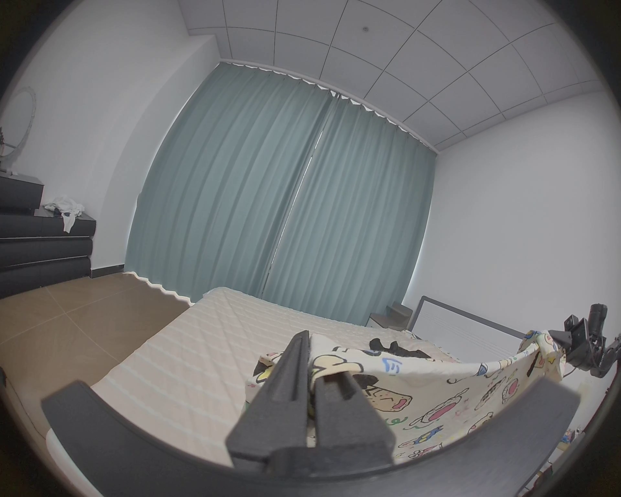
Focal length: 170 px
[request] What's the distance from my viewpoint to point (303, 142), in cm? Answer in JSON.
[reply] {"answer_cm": 159.8}
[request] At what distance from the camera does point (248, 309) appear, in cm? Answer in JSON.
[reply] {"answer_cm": 107.0}
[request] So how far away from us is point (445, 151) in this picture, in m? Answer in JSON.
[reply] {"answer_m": 1.792}
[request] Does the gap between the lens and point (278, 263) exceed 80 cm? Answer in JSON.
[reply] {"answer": true}
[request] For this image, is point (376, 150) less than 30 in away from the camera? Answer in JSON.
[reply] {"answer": false}
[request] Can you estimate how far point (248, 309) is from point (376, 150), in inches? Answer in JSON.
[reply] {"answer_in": 84.1}
